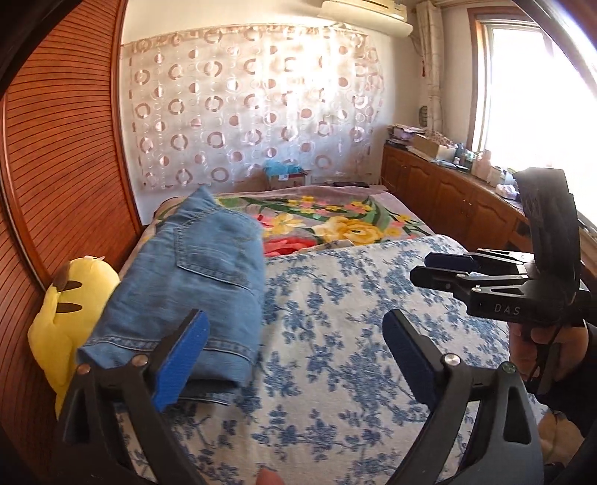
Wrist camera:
the surface at (x=319, y=167) depth estimate	200 cm
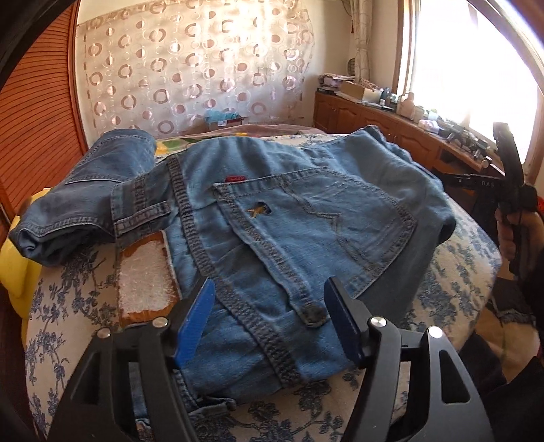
the surface at (x=222, y=193) depth estimate	19 cm
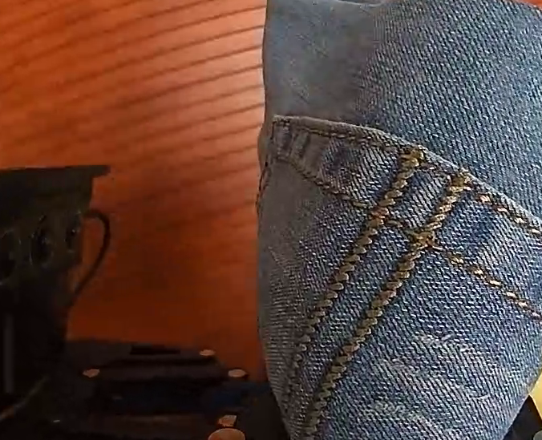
the surface at (x=514, y=54) depth estimate	6 cm
